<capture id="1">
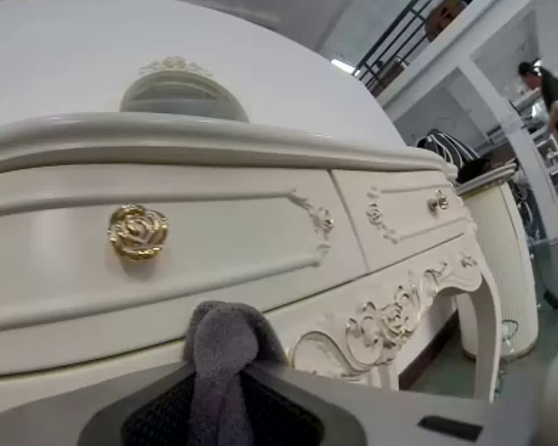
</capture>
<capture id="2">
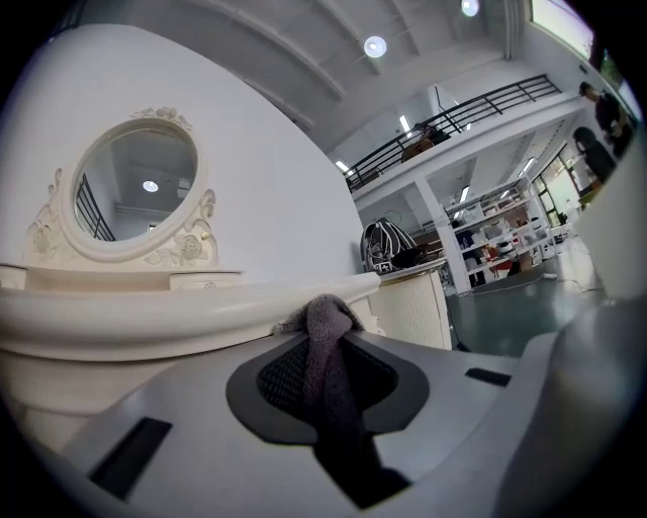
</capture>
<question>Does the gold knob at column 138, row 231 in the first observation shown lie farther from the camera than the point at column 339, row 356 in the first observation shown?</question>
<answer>nope</answer>
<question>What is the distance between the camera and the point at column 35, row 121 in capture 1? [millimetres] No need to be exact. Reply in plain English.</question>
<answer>74 millimetres, roughly.</answer>
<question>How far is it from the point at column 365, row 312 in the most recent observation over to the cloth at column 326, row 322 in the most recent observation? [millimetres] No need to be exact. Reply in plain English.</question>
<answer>Close to 163 millimetres.</answer>
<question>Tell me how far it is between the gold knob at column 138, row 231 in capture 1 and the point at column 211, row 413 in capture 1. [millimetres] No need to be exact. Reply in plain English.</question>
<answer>They're about 93 millimetres apart.</answer>
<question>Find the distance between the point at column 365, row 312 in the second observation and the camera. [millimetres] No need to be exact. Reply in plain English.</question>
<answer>Maybe 231 millimetres.</answer>
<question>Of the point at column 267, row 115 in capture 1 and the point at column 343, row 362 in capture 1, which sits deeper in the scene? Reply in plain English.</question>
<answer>The point at column 267, row 115 in capture 1 sits farther back.</answer>
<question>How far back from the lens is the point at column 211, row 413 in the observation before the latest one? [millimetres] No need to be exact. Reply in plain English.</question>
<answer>69 millimetres or so.</answer>
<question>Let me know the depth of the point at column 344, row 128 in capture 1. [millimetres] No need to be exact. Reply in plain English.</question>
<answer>Approximately 1203 millimetres.</answer>
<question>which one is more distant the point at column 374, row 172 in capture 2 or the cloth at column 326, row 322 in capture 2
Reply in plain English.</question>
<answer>Probably the point at column 374, row 172 in capture 2.</answer>
